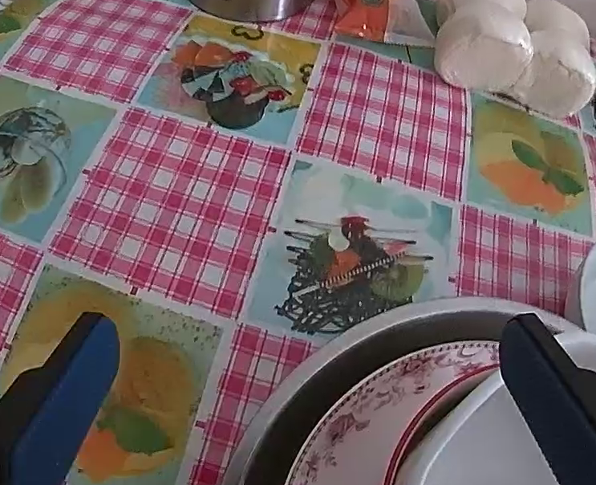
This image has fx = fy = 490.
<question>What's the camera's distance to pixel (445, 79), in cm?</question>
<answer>38.0 cm</answer>
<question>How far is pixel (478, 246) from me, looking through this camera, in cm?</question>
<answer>31.9 cm</answer>
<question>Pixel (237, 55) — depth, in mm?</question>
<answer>365 mm</answer>
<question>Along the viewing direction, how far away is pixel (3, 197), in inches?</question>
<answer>11.1 in</answer>
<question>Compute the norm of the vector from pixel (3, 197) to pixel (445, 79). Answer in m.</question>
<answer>0.349 m</answer>
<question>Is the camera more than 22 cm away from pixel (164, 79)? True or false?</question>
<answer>true</answer>
